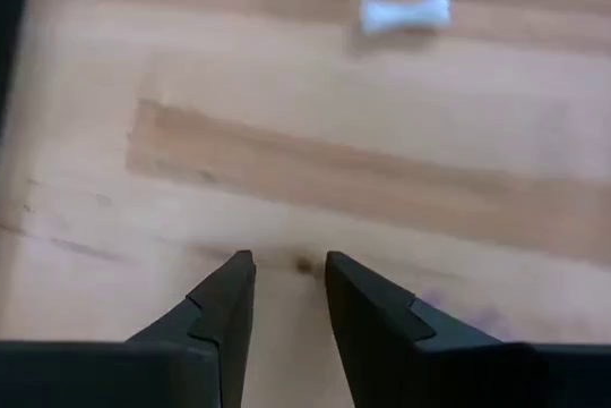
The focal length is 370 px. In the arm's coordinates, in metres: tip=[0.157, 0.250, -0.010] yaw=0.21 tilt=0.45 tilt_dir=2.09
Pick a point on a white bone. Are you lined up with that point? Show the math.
White bone: pixel (419, 18)
Spot straight below the gripper: (295, 270)
Offset right in the image ≈ 0.037 m
Offset up in the image ≈ 0.072 m
Image right, in the arm's axes = (cos(yaw), sin(yaw)) = (cos(0.21), sin(0.21)) = (0.978, 0.208)
Image up, in the arm's axes = (-sin(yaw), cos(yaw)) = (-0.208, 0.978)
Move = offset right × image right + offset up × image up = 0.037 × (0.978, 0.208) + 0.072 × (-0.208, 0.978) = (0.021, 0.078) m
Goal = tip + move = (0.157, 0.250) + (0.021, 0.078) = (0.178, 0.328) m
Length of the move = √(0.021² + 0.078²) = 0.081 m
Lined up (within 0.02 m)? 0.081 ≥ 0.02, so no
